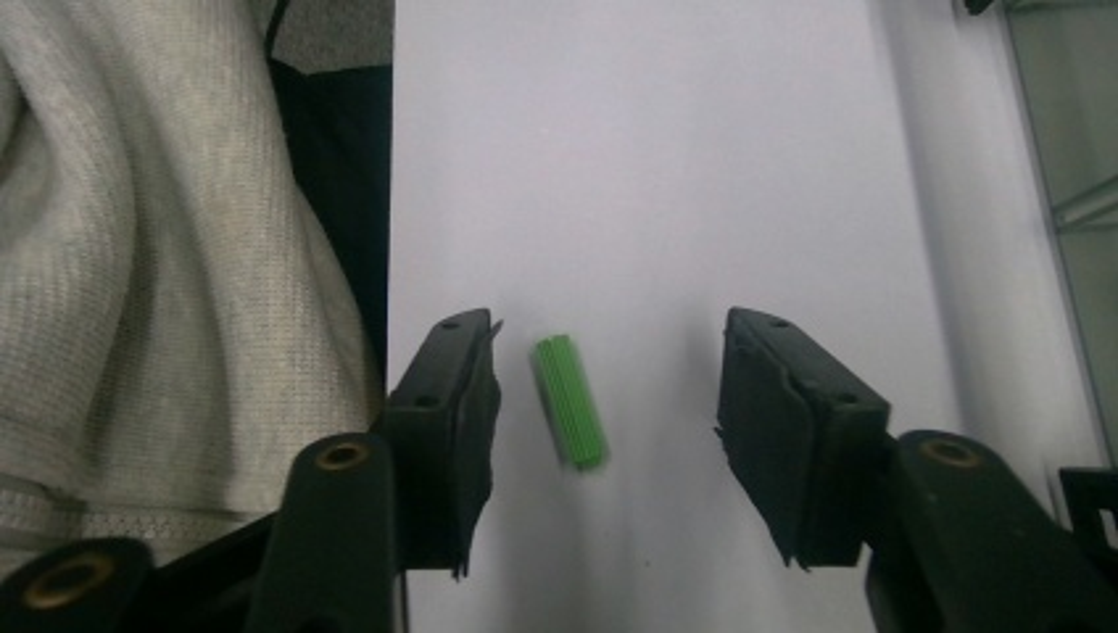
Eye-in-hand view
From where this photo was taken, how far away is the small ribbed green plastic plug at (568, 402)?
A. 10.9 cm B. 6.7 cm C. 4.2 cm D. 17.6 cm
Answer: A. 10.9 cm
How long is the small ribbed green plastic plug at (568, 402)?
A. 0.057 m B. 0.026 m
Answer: B. 0.026 m
